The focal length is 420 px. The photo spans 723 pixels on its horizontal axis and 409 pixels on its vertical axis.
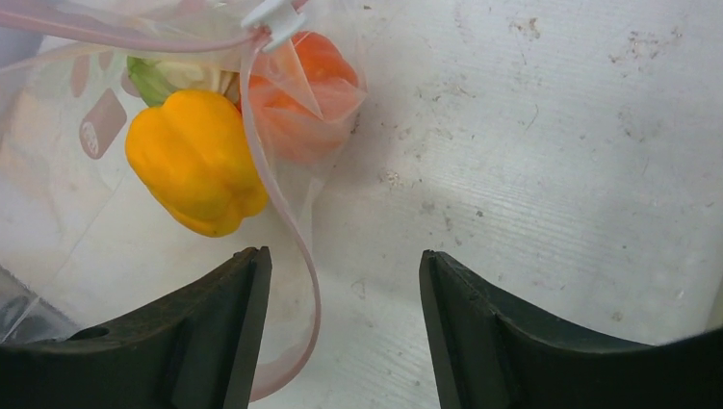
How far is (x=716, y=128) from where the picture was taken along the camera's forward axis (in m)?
0.231

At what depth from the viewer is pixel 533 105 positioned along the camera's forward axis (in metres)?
0.268

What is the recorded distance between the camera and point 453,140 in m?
0.283

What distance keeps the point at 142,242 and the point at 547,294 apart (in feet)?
1.083

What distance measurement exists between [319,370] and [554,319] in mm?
234

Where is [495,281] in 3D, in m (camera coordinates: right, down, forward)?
(0.082, 0.047, 0.259)

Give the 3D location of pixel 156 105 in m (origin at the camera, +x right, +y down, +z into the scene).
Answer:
(-0.138, -0.067, 0.277)

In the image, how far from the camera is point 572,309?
0.790 ft

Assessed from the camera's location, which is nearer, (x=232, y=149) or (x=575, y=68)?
(x=232, y=149)

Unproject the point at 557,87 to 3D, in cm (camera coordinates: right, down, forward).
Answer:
(12.4, -7.4, 26.4)

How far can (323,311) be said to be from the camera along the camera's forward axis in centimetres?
29.6

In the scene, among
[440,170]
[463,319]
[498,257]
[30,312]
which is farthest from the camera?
[30,312]

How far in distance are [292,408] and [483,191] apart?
0.200 m

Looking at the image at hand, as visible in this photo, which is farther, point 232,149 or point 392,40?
point 392,40

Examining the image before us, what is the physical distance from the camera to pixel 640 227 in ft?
0.773

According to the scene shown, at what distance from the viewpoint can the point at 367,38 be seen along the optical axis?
1.049ft

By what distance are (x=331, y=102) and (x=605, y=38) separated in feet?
0.568

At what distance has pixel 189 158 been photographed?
225mm

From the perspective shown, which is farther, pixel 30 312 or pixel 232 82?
pixel 30 312

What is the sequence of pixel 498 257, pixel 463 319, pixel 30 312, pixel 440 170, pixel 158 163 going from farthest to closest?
pixel 30 312 → pixel 440 170 → pixel 498 257 → pixel 158 163 → pixel 463 319

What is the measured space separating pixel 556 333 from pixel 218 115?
215mm

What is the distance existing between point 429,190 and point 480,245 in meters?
0.050

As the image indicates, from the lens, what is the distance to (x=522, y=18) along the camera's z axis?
0.918ft
